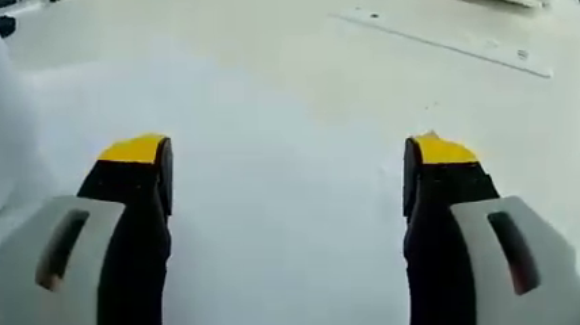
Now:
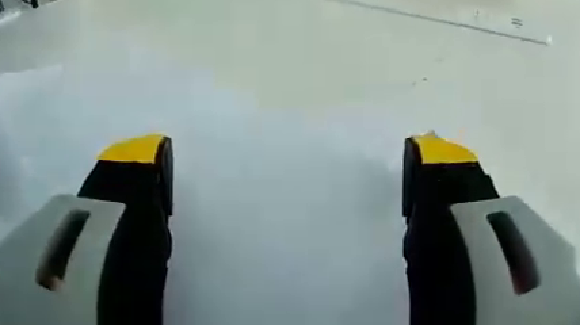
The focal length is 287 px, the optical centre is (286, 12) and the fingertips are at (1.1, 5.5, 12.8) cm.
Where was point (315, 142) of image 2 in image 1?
[325, 157]
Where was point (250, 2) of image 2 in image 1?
[269, 17]
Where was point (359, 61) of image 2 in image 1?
[372, 84]
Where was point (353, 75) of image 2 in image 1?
[365, 97]
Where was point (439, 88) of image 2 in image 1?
[446, 114]
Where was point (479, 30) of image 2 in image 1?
[487, 60]
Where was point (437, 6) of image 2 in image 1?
[449, 33]
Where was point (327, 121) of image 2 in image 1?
[338, 138]
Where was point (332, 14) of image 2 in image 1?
[348, 34]
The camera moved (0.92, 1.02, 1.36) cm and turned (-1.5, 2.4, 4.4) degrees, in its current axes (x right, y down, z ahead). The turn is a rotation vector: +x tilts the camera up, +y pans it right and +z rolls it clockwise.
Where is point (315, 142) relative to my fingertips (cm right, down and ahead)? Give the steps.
Match in image 1: (325, 157)
Lens distortion: too large to triangulate
Estimated depth: about 14.1 cm
Right of the camera: about 1.5 cm
Down from the camera: about 7.0 cm
From the fingertips = (right, down, depth) - fingertips = (1.5, 7.0, 14.1) - (1.1, 5.5, 12.8) = (0.4, 1.5, 1.3) cm
If I closed now, would that point be between the fingertips? maybe
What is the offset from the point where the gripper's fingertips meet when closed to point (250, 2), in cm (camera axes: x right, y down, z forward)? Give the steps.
Match in image 1: (269, 17)
Lens distortion: small
Without the rotation = (269, 17) rotated by (1.5, -2.4, -4.4) degrees = (257, 11)
Shift in y = 11 - 2 = 9 px, too small to triangulate
Estimated depth: about 35.1 cm
Right of the camera = (x - centre x) * depth / focal length = (250 - 286) * 35.1 / 287 = -4.4 cm
Down from the camera = (y - centre y) * depth / focal length = (2 - 12) * 35.1 / 287 = -1.2 cm
From the fingertips = (right, down, depth) - fingertips = (-4.4, -1.2, 35.1) - (1.1, 5.5, 12.8) = (-5.5, -6.7, 22.3) cm
If I closed now, would that point be between the fingertips? no
